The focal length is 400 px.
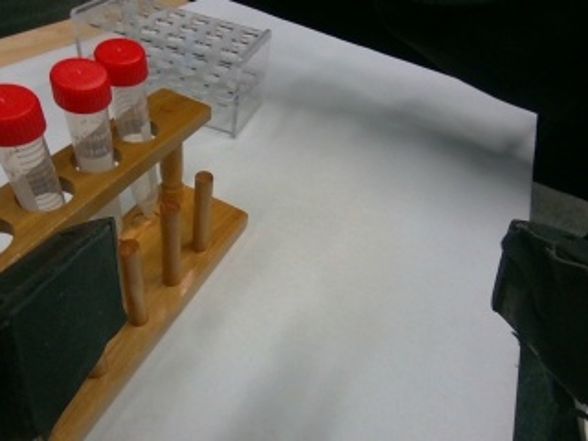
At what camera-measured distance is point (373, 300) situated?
26.1cm

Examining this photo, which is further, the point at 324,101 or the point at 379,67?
the point at 379,67

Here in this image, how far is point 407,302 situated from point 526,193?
0.198 metres

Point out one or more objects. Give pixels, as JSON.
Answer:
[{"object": "wooden rack", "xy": [157, 228]}, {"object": "clear rack", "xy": [173, 54]}]

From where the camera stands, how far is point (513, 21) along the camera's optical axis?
1.037 feet

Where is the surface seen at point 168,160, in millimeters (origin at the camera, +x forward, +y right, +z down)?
(238, -77, -36)

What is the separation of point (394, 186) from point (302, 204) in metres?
0.092

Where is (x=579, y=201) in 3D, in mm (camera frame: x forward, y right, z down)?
(1467, 1008, -68)

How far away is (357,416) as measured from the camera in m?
0.206

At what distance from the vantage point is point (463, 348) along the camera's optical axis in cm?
24.8

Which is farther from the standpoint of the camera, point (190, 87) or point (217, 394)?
point (190, 87)

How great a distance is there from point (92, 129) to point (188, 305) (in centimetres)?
11.9

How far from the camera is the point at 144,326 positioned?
202 millimetres

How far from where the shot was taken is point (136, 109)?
17.9cm

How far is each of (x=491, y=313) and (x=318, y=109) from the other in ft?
0.851

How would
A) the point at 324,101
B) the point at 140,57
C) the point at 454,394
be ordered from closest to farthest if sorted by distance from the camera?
the point at 140,57
the point at 454,394
the point at 324,101

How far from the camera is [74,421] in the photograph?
164 mm

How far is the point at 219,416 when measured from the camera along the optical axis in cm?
19.3
